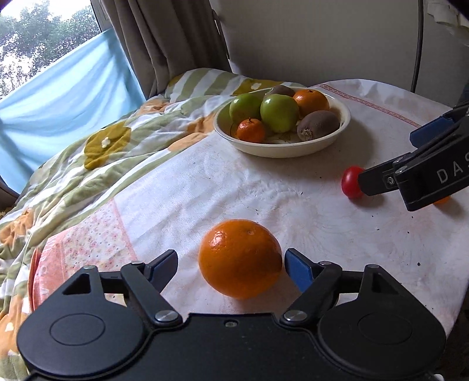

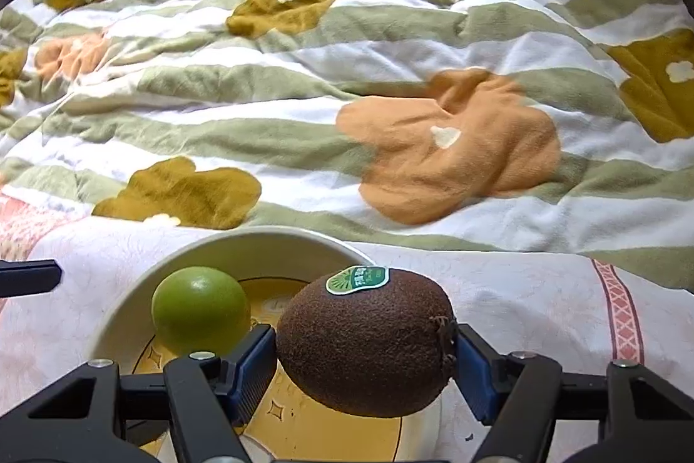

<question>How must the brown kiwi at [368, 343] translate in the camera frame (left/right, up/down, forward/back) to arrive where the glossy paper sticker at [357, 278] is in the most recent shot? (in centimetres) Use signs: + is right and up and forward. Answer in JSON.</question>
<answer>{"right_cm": -0.3, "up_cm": 1.6, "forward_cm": 1.4}</answer>
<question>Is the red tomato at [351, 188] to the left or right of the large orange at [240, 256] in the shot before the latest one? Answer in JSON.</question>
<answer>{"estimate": "right"}</answer>
